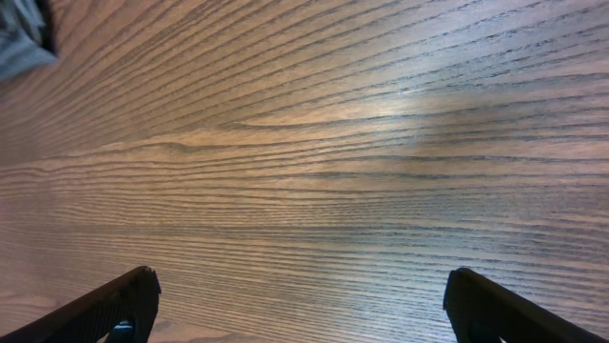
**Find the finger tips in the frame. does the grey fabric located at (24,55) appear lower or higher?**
higher

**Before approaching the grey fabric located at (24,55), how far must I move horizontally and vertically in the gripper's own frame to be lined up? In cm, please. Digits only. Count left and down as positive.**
(+26.5, -4.9)

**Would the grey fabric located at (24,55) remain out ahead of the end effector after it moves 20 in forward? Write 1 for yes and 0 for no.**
0

